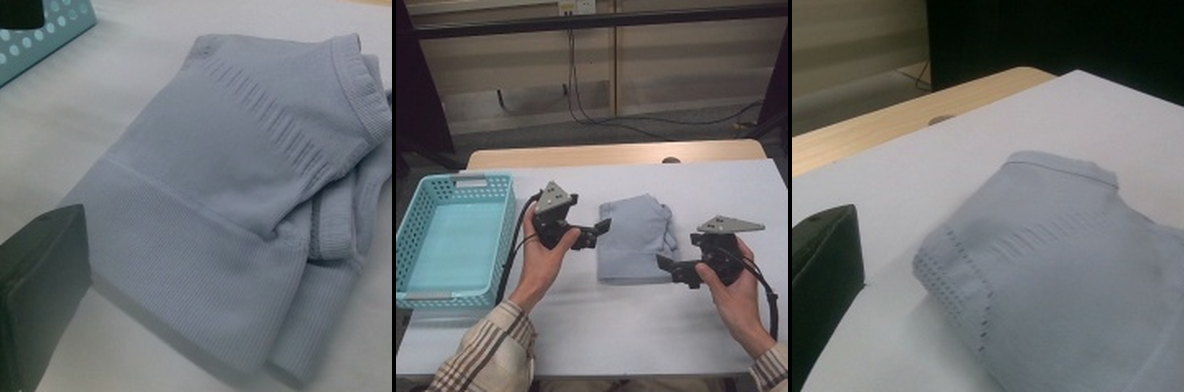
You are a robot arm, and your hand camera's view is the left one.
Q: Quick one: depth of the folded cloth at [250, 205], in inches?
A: I'd say 6.4 inches.
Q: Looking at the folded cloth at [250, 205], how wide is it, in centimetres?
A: 14.0 centimetres, roughly.
